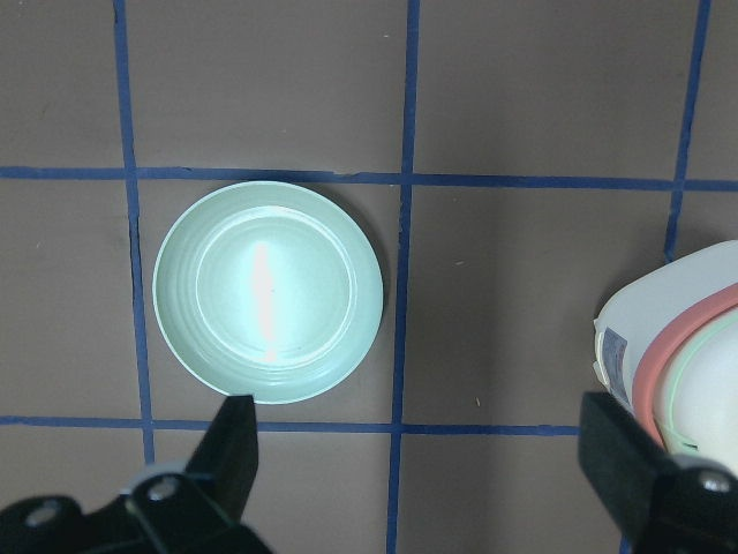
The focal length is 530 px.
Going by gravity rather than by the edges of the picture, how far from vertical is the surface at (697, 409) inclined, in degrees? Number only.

60

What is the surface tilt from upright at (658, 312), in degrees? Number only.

9

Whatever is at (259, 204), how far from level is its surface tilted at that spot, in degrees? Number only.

7

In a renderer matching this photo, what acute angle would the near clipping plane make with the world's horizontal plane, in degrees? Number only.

8

